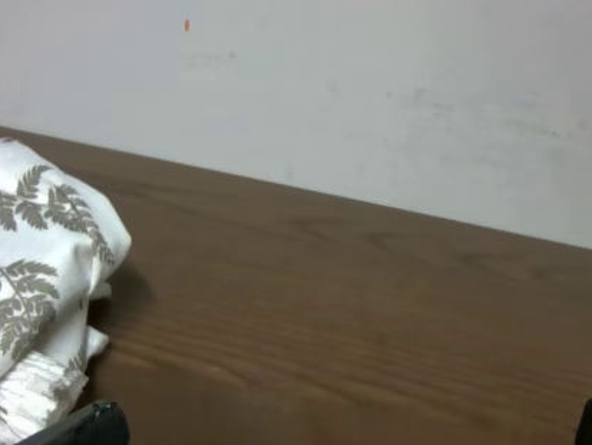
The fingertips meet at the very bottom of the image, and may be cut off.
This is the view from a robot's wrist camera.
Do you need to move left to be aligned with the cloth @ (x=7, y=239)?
Yes.
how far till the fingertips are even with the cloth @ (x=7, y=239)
157 millimeters.
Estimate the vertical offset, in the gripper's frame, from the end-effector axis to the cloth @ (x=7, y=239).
28 millimeters down.
